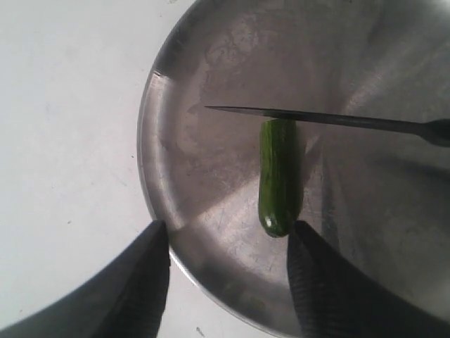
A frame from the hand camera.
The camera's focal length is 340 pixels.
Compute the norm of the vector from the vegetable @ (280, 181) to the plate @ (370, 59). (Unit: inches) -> Somewhere around 4.1 in.
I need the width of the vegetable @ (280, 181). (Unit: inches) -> Maybe 1.0 in.
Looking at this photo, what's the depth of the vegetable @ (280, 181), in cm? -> 21.1 cm, roughly.
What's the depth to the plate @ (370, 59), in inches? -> 9.1 in from the camera.
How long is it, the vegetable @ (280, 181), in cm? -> That's around 7.2 cm.
